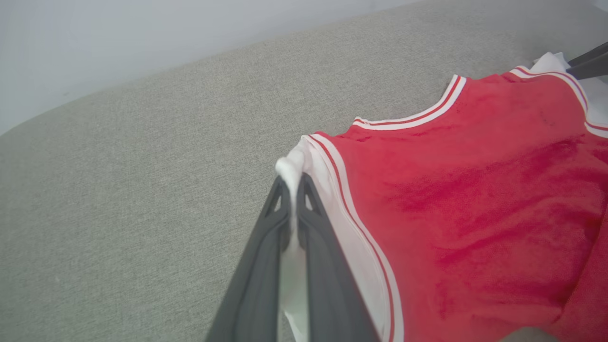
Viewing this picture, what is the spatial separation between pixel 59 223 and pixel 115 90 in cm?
19.7

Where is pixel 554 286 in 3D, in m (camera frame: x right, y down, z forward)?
(0.187, 0.091, 0.158)

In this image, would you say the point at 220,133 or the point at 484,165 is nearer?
the point at 484,165

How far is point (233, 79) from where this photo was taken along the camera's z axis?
1.003 feet

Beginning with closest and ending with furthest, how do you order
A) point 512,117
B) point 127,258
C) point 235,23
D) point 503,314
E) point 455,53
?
point 503,314
point 127,258
point 512,117
point 455,53
point 235,23

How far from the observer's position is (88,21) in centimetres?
38.7

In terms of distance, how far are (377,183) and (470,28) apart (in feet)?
1.048

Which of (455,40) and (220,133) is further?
(455,40)

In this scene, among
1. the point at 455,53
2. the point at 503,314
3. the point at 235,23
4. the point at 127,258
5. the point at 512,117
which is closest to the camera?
the point at 503,314

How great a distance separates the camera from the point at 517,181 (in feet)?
0.648

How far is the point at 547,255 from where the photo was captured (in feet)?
0.551

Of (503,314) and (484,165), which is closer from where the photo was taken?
(503,314)

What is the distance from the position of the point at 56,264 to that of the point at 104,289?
0.062 metres

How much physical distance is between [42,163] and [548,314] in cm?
51.3

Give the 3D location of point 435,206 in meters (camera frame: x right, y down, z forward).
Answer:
(0.113, 0.036, 0.194)

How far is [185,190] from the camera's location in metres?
0.225

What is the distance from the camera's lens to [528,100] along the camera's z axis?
23.1 centimetres

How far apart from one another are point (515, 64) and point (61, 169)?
0.571m

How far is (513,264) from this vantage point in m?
0.168

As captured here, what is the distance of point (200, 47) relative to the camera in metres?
0.497

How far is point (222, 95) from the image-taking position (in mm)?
289

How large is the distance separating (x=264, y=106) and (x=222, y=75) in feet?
0.302

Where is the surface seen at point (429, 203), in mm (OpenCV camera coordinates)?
(108, 33, 196)
